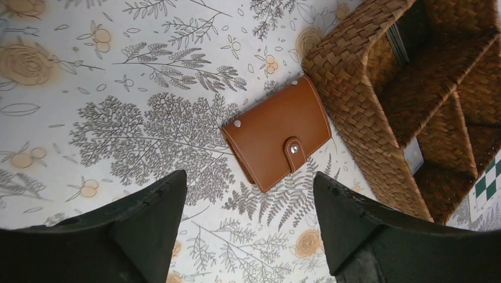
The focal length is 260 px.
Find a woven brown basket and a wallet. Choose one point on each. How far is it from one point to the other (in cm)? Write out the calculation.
Woven brown basket: pixel (430, 100), depth ≈ 26.2 cm
Wallet: pixel (273, 135), depth ≈ 24.9 cm
Difference across the image ≈ 16.9 cm
Depth difference = 26.2 - 24.9 = 1.3 cm
Straight-line distance = √(difference across the image² + depth difference²) = √(16.9² + 1.3²) = 16.9 cm
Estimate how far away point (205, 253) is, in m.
0.261
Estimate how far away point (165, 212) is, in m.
0.113
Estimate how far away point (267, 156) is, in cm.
25.0
